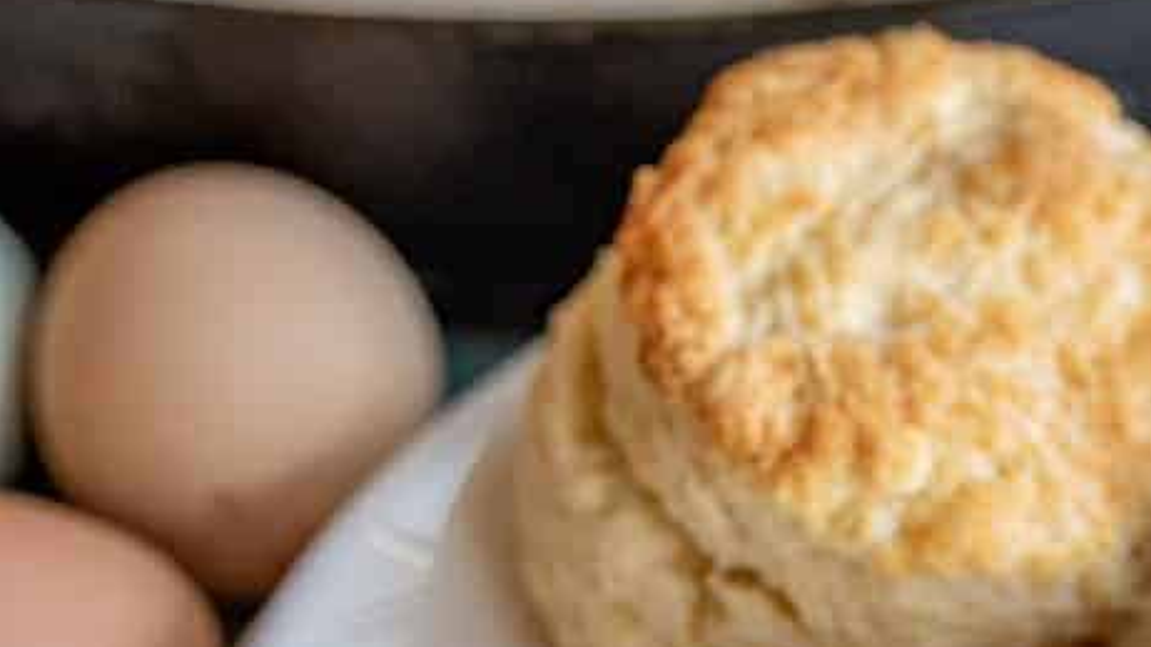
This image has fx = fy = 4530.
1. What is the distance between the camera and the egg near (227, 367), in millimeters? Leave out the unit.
513
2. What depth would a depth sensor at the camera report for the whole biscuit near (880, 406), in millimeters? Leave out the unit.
454
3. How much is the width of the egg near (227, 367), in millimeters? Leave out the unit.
44
